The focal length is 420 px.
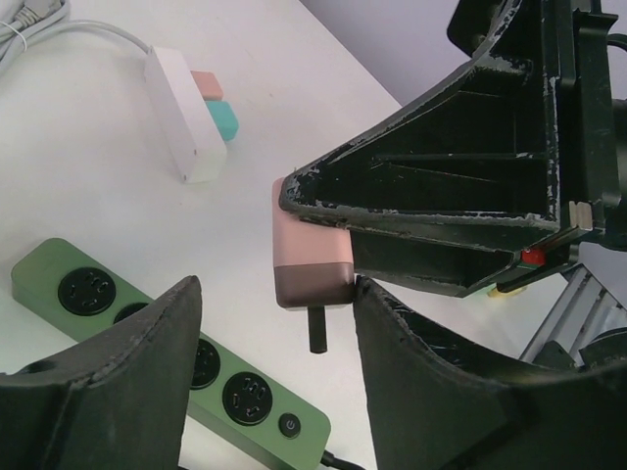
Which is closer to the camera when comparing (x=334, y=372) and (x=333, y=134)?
(x=334, y=372)

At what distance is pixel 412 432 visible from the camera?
0.079 meters

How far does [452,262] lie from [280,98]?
1.447ft

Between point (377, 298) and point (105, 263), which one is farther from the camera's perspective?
point (105, 263)

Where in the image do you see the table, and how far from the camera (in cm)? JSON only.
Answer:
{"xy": [60, 176], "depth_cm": 34.7}

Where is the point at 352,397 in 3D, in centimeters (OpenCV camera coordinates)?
(3.2, 13.9, 36.4)

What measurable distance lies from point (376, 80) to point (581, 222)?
650 millimetres

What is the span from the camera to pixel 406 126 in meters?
0.145

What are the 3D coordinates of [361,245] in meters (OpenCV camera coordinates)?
(0.020, 0.004, 0.183)

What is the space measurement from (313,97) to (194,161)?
0.278 meters

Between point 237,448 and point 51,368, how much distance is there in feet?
0.854

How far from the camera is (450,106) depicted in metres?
0.148

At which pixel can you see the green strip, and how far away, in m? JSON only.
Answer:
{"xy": [84, 290], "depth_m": 0.276}

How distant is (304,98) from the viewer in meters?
0.592

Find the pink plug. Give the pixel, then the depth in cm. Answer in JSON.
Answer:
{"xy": [312, 257], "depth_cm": 13.9}

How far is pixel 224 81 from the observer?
1.738 feet

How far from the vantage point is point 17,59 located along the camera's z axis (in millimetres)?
395

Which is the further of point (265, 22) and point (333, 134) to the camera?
point (265, 22)

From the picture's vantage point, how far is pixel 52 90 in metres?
0.394

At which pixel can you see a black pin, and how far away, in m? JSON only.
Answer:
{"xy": [317, 332], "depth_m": 0.145}

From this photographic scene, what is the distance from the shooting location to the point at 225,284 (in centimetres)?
36.6
